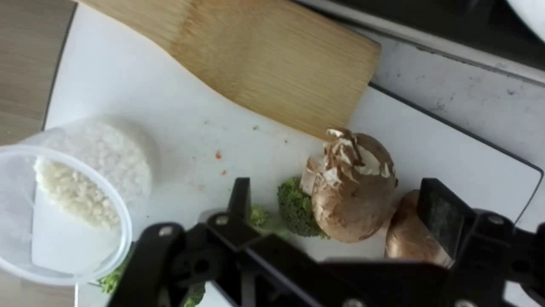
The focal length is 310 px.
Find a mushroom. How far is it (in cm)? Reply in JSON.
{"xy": [351, 180], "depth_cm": 14.5}
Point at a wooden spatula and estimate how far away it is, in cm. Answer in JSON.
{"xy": [279, 59], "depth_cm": 15.9}
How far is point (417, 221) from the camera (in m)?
0.173
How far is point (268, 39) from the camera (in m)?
0.155
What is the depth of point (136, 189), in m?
0.163
